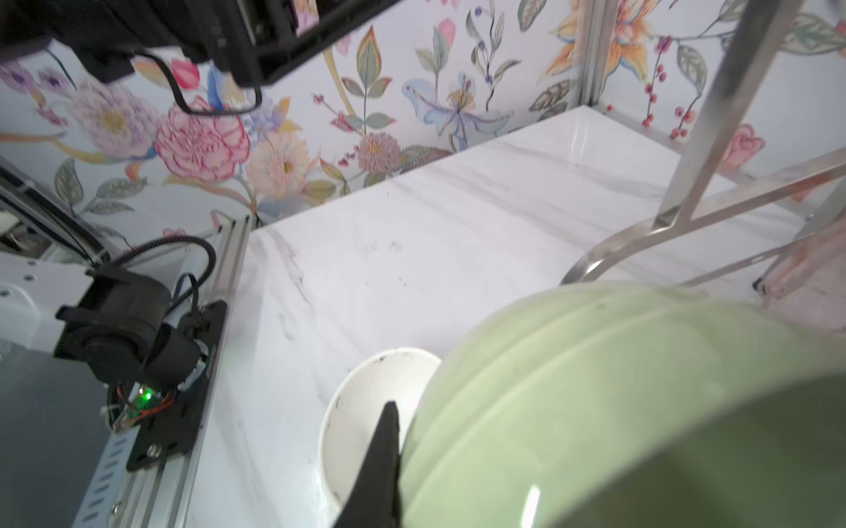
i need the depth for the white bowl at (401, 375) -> 27.5 centimeters.
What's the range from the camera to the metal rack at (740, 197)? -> 18.7 centimeters.
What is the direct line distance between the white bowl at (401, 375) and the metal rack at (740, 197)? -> 27.4 centimeters.
